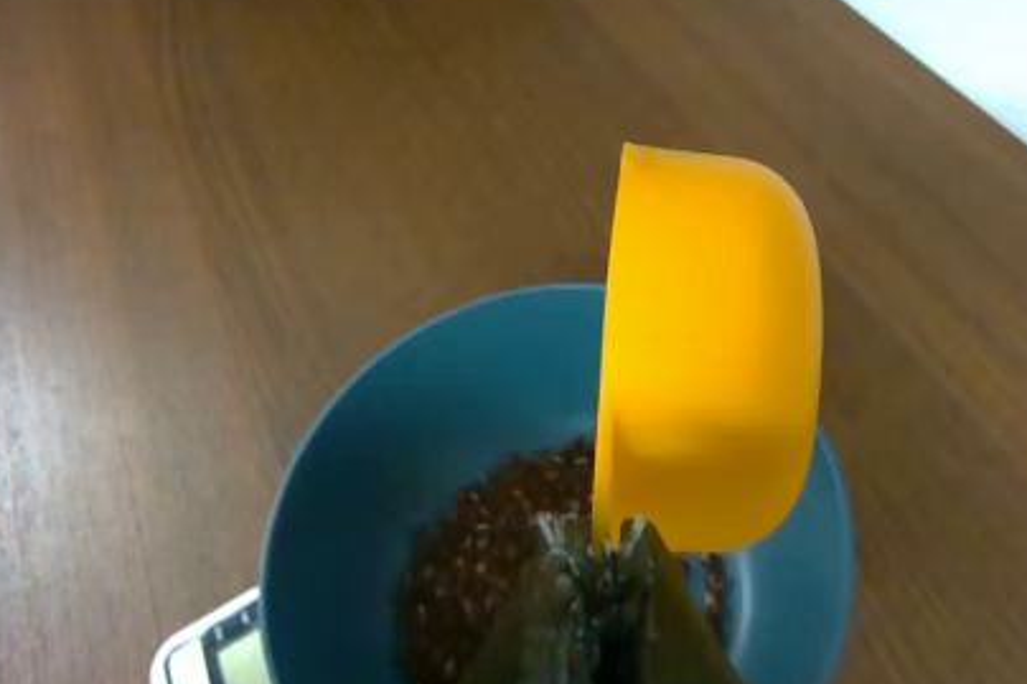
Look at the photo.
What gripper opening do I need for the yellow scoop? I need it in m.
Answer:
0.030 m
